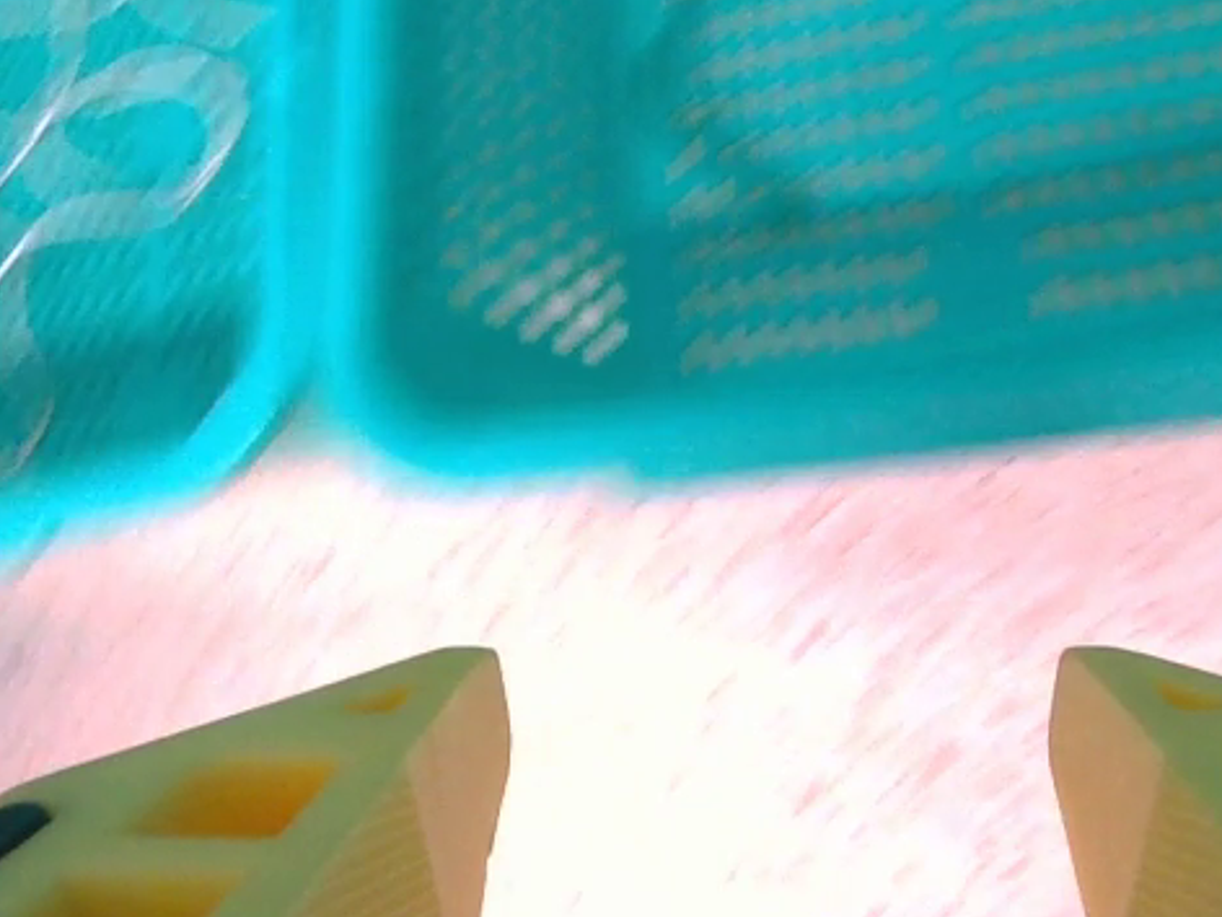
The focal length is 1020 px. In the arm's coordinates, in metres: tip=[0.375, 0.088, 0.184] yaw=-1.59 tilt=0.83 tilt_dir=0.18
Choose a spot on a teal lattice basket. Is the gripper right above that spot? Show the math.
Teal lattice basket: pixel (858, 71)
Where the gripper would land: (923, 693)
Gap right in the picture: about -0.008 m
Gap up in the picture: about 0.175 m
Picture right, in the arm's axes = (cos(yaw), sin(yaw)) = (cos(-1.59), sin(-1.59)) = (-0.019, -1.000)
Picture up, in the arm's axes = (-sin(yaw), cos(yaw)) = (1.000, -0.019)
Move = gap right * picture right + gap up * picture up = -0.008 * (-0.019, -1.000) + 0.175 * (1.000, -0.019) = (0.175, 0.005) m
Goal = tip + move = (0.375, 0.088) + (0.175, 0.005) = (0.550, 0.093) m
Distance to move = sqrt(0.175^2 + 0.005^2) = 0.175 m
Lined up (within 0.02 m)? 0.175 >= 0.02, so no
